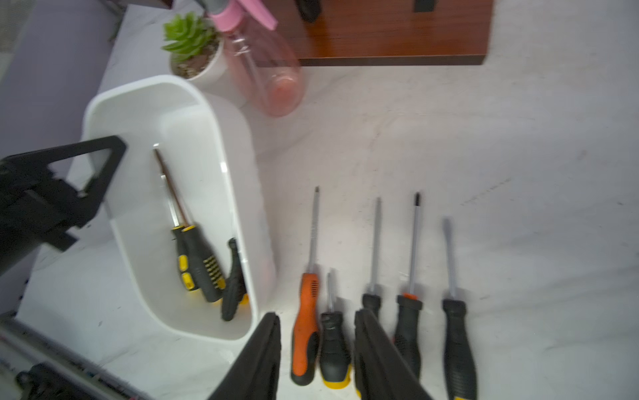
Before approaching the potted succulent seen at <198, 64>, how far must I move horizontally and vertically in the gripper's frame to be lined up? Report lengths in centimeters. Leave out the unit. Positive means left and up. [16.1, 10.1]
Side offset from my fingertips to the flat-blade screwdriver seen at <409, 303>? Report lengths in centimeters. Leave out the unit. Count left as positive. -8.9
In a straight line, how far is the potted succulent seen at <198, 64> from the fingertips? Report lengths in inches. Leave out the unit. 13.3
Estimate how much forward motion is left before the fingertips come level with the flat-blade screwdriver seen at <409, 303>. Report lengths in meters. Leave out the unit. 0.088
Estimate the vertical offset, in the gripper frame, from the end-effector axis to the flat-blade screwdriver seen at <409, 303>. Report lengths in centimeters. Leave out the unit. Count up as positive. -9.4
